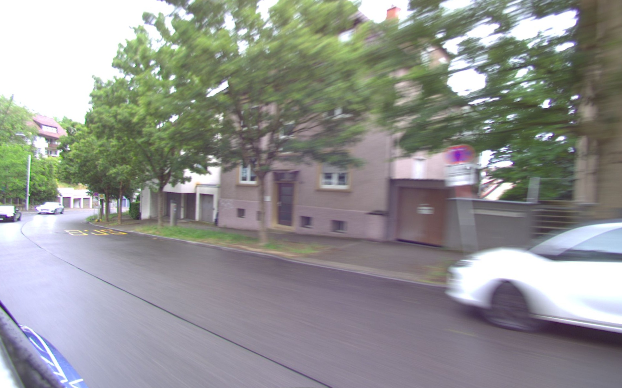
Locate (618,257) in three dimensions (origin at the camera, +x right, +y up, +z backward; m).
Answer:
(3.33, -0.67, -3.45)

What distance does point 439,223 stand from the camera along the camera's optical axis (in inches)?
456

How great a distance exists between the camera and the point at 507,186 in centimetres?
3868

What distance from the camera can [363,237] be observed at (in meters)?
13.2

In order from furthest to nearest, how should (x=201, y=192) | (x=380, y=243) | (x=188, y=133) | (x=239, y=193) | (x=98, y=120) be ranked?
(x=201, y=192)
(x=239, y=193)
(x=98, y=120)
(x=188, y=133)
(x=380, y=243)

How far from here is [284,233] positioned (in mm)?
15857

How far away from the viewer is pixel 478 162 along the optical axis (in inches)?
874

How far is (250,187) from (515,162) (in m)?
14.4

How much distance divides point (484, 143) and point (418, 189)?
3446 millimetres

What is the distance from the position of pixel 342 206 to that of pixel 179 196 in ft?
65.0

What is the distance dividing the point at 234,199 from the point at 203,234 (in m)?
4.61

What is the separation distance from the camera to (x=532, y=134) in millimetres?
8045

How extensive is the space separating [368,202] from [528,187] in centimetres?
1097

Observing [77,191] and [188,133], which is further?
[77,191]

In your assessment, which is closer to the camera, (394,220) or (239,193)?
(394,220)

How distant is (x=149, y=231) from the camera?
703 inches

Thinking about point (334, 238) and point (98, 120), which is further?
point (98, 120)

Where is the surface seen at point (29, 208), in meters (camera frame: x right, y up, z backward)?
(-43.71, -2.42, -51.17)

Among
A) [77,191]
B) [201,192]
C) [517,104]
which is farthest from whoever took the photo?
[77,191]

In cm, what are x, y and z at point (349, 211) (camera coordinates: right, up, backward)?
(184, -79, -1366)

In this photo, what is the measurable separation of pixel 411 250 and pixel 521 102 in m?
5.08

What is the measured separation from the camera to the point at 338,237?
13791mm

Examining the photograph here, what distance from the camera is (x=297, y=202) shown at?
1570cm
